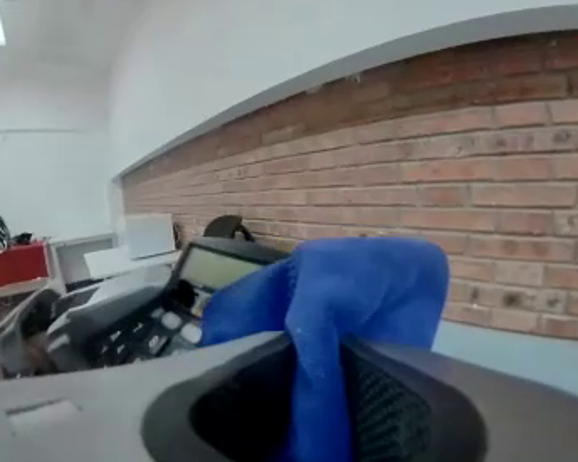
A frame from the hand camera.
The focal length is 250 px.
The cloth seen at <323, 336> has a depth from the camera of 102 millimeters.
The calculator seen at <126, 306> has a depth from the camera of 152 millimeters.
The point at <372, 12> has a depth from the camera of 442 millimeters.
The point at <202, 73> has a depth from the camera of 1008 millimeters.
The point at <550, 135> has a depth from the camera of 343 millimeters.
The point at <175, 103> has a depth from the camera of 1244 millimeters.
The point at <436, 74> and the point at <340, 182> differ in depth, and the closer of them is the point at <436, 74>.
